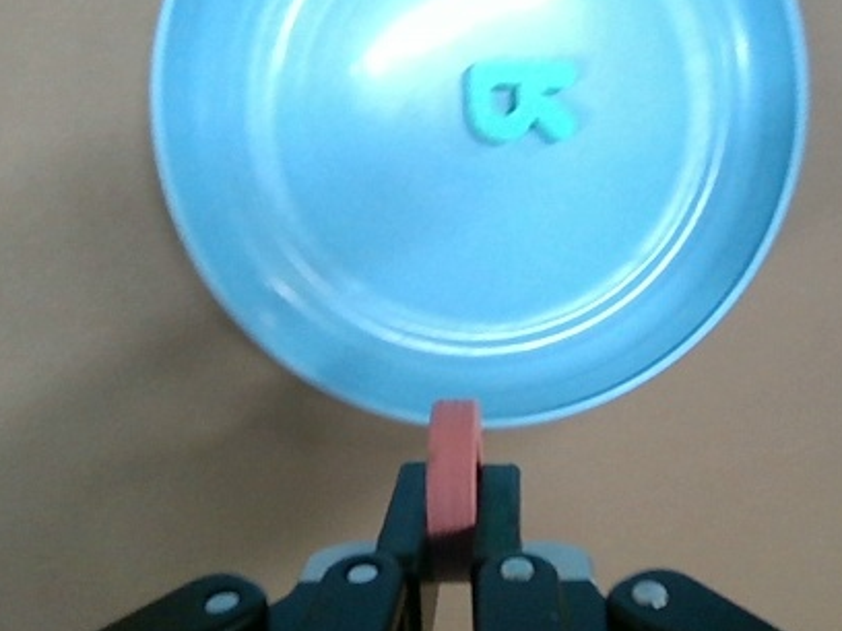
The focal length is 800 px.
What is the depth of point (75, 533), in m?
0.25
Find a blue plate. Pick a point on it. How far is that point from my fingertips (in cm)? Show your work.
Where the fingertips would meet: at (459, 504), depth: about 16.4 cm
Blue plate: at (477, 91), depth: about 24.9 cm
Ahead = object depth - fingertip depth = 24.9 - 16.4 = 8.5 cm
Right of the fingertips: about 0.0 cm
Down from the fingertips: about -9.8 cm
Straight-line distance = sqrt(ahead^2 + right^2 + down^2) = sqrt(8.5^2 + 0.0^2 + (-9.8)^2) = 13.0 cm
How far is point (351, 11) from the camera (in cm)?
24.2
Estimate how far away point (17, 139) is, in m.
0.23
